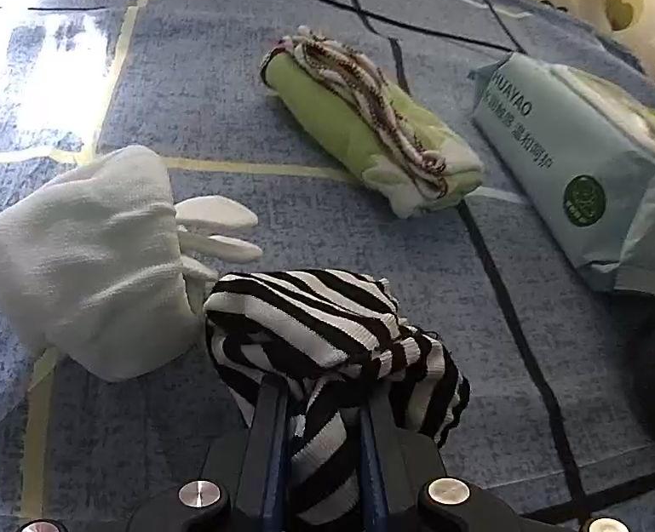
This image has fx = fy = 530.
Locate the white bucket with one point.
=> Not in frame
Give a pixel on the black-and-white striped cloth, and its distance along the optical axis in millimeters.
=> [320, 335], 111 mm
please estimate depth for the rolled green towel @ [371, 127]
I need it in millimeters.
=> 217
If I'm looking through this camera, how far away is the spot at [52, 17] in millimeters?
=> 258
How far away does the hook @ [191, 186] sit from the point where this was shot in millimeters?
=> Not in view
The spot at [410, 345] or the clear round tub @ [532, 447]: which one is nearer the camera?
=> No clear round tub in this image
